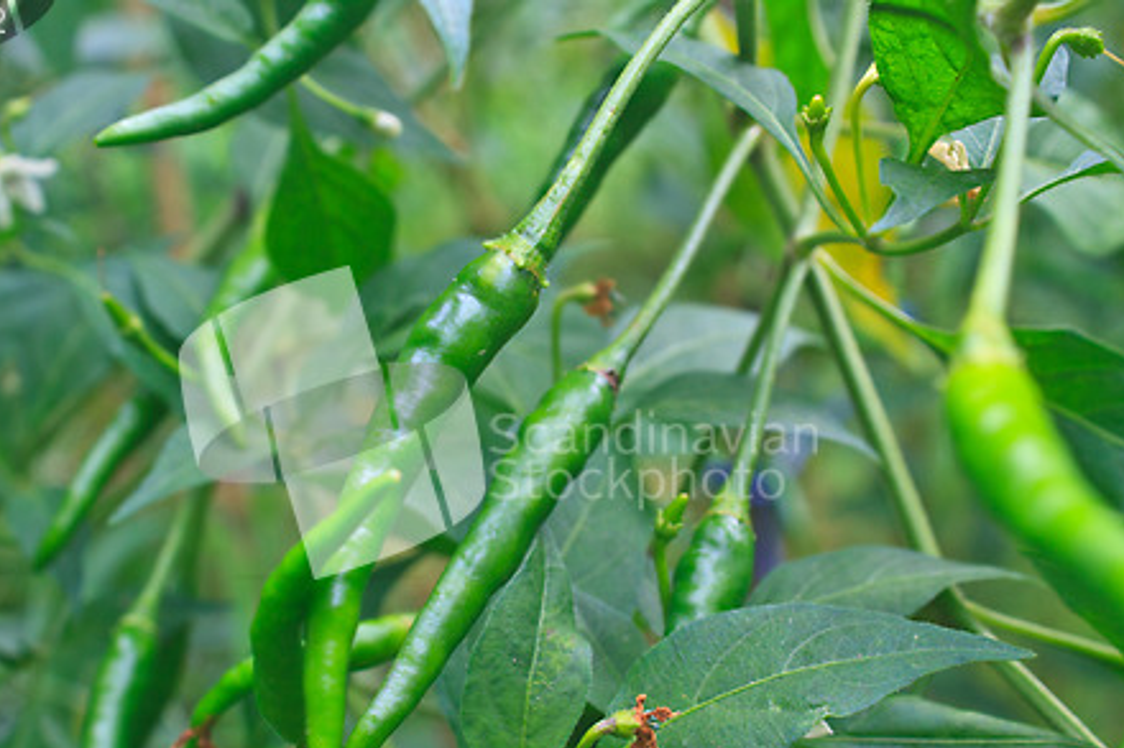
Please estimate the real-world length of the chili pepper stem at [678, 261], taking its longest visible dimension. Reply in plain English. The actual length of the chili pepper stem at [678, 261] is close to 4.2 cm.
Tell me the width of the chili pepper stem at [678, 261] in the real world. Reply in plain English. For the chili pepper stem at [678, 261], the width is 0.3 cm.
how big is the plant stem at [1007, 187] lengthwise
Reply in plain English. The real-world length of the plant stem at [1007, 187] comes to approximately 3.4 cm.
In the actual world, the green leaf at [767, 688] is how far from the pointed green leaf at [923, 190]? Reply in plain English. From the green leaf at [767, 688] to the pointed green leaf at [923, 190] it is 7.6 cm.
